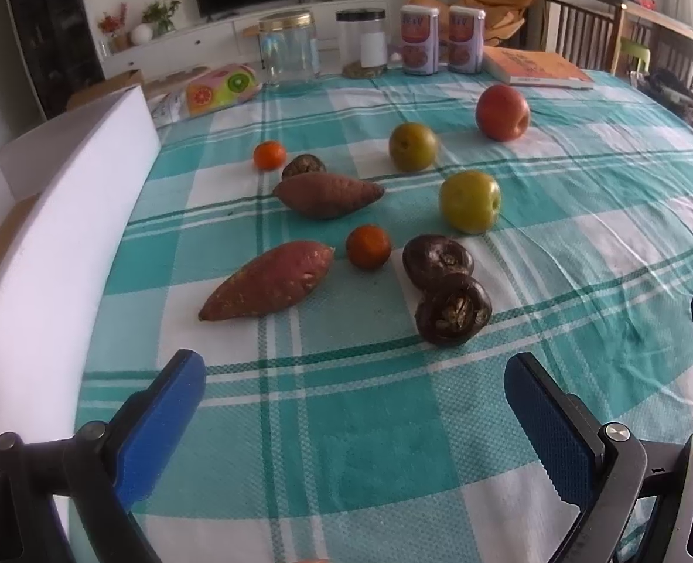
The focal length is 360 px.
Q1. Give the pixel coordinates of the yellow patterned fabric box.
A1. I can't spot any yellow patterned fabric box.

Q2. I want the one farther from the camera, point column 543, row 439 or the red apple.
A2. the red apple

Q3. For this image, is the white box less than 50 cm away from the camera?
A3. yes

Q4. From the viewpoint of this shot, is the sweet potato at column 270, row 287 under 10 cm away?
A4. no

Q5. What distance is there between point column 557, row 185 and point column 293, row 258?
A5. 27.9 cm

